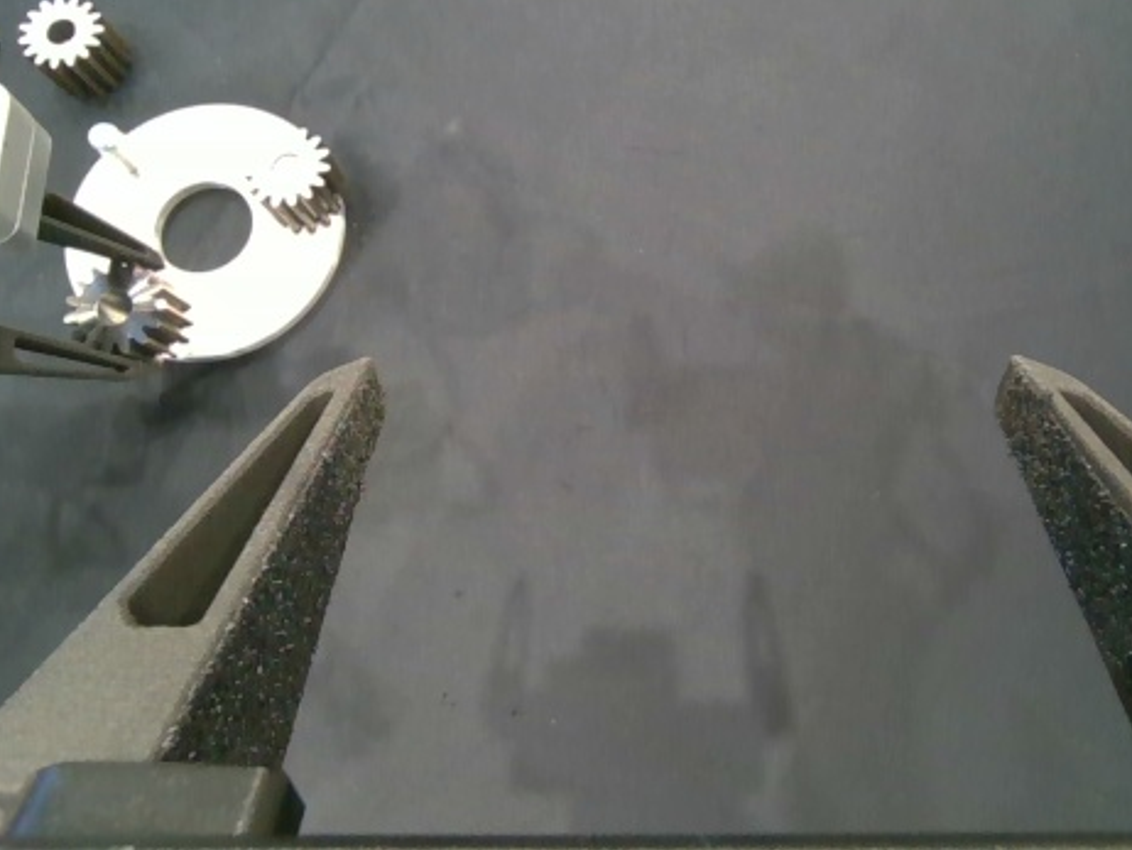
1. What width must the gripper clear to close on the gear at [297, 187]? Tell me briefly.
Maybe 3.9 cm.
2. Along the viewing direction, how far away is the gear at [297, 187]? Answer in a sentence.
Its depth is about 39.0 cm.
